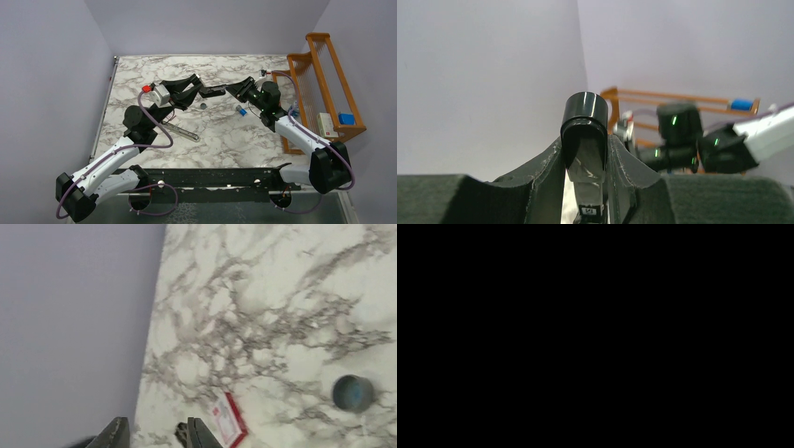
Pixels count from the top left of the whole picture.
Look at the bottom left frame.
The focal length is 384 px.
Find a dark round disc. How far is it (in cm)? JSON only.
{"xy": [353, 393], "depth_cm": 33.2}
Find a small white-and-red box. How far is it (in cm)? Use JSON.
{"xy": [230, 420], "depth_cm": 48.4}
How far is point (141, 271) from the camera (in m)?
0.849
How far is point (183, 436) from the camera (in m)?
0.590
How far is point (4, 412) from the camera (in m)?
0.731
